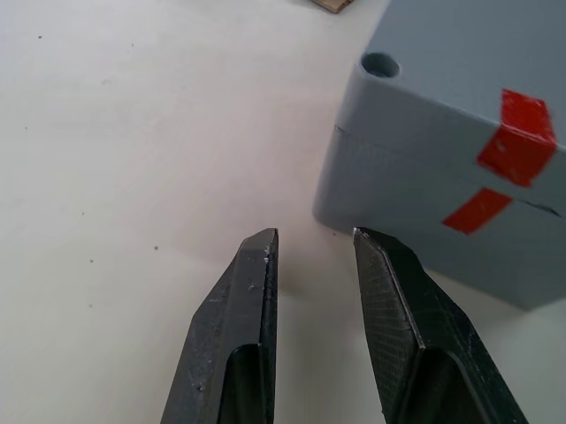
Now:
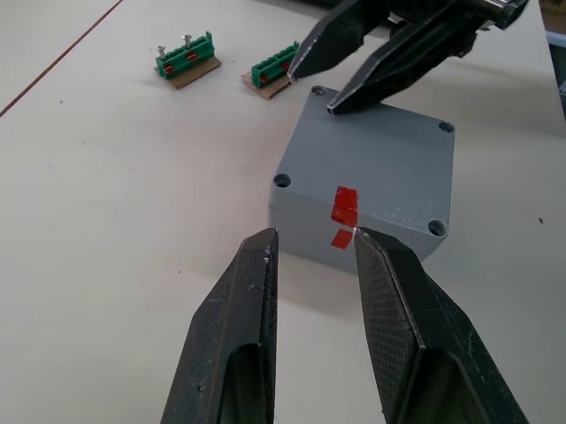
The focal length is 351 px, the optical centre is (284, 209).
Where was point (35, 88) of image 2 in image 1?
out of view
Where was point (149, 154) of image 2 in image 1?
[140, 62]
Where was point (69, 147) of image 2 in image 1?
[22, 42]
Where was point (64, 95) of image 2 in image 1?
out of view
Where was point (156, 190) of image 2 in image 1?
[143, 113]
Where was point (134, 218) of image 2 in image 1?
[102, 151]
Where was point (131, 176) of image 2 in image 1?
[108, 90]
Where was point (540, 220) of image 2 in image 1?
out of view
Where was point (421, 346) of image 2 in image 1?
on the gripper
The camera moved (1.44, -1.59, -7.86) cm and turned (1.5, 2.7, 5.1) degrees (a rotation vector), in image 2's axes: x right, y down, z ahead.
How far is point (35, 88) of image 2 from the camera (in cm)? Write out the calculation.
Match in image 1: out of view, so can't triangulate
Estimated depth: about 24.2 cm
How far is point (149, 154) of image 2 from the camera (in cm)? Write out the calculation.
Match in image 1: (140, 62)
Lens distortion: small
With the camera's turn undone = (140, 62) rotated by (-1.5, -2.7, -5.1) degrees = (110, 84)
Parallax in y = 84 - 154 = -70 px
Pixels from centre = 84 - 209 = -125 px
Depth = (focal length * move down - pixels from centre * move ahead) / parallax = (351 * (-1.59) - (-125) * (-7.86)) / (-70) = (-558.09 - 982.5) / (-70) = -1540.59 / (-70) = 22.0 cm
